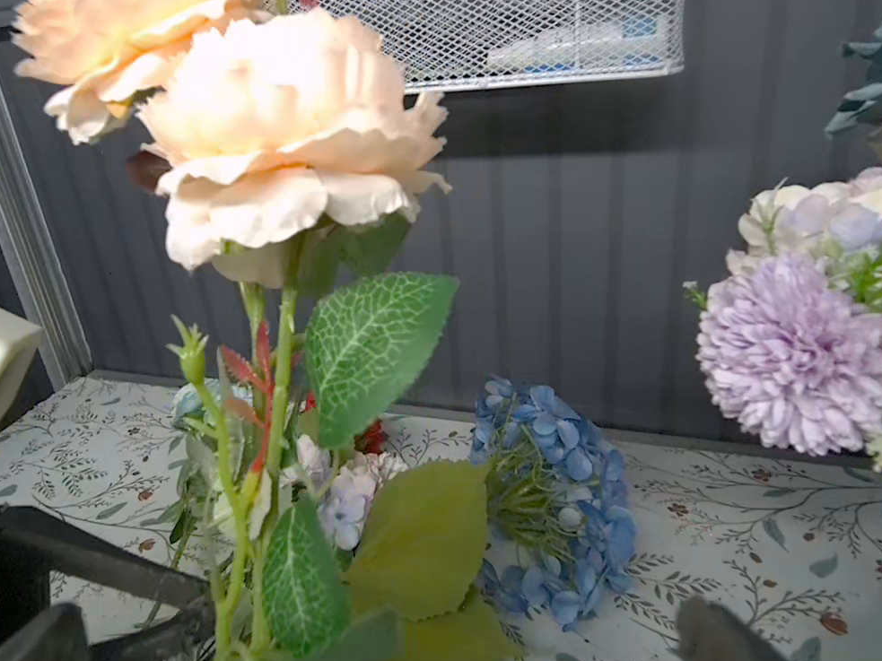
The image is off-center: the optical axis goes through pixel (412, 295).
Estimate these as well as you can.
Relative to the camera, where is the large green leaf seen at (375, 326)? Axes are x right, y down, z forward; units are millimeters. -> (-4, 9, 176)
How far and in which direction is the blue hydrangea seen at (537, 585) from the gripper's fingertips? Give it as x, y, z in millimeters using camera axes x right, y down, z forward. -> (114, 159, 365)
